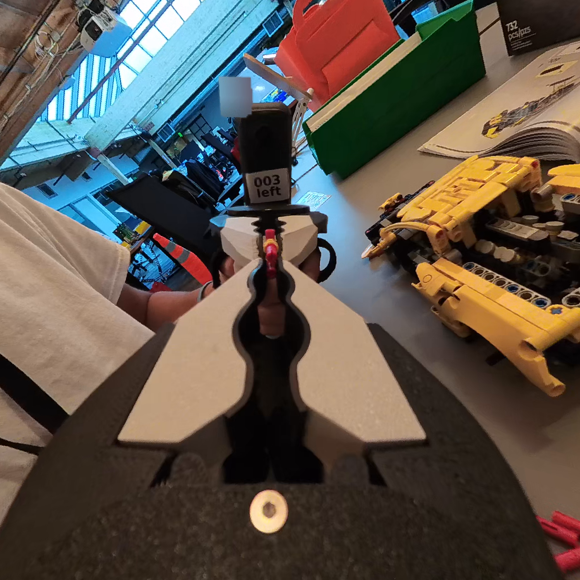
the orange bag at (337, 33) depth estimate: 0.929m
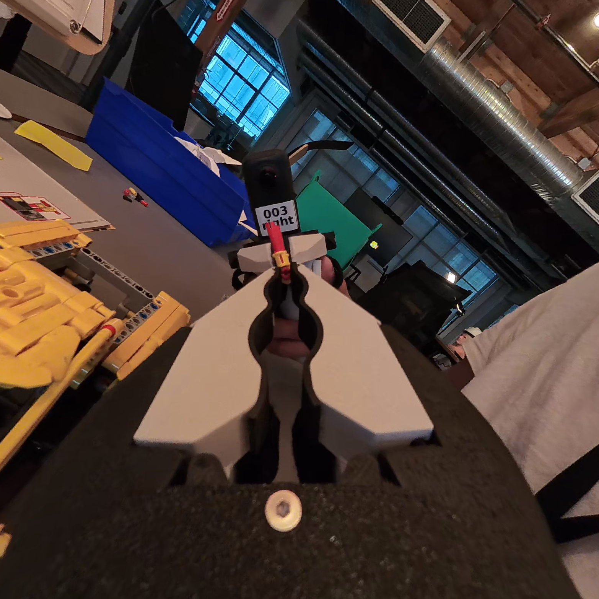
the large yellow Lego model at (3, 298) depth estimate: 0.107m
